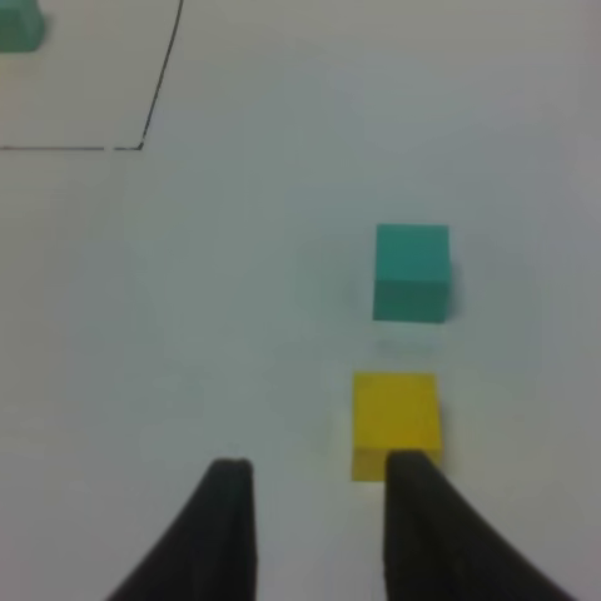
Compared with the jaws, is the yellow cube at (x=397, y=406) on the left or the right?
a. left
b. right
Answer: b
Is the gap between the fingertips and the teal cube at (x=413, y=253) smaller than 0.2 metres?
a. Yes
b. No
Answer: b
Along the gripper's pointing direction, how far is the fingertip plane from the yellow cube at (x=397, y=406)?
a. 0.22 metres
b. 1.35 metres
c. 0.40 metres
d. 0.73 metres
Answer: a
